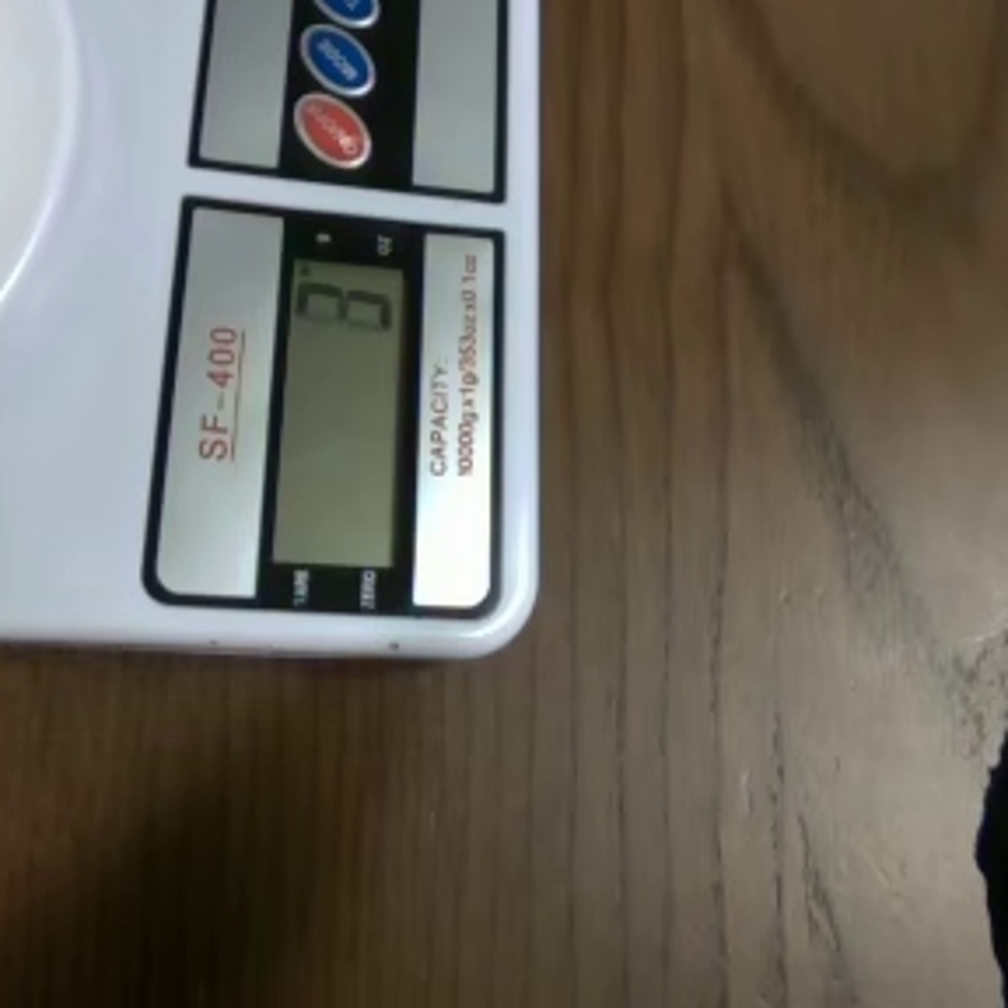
Prompt: Ignore everything else; how wide is the grey display at pixel (344, 295)? Round it.
Response: about 2 cm

Prompt: how far is the grey display at pixel (344, 295) from the scale at pixel (113, 407) in real life
Round it.
Response: about 4 cm

Prompt: Compute the real length of the grey display at pixel (344, 295). Round it.
Response: about 5 cm

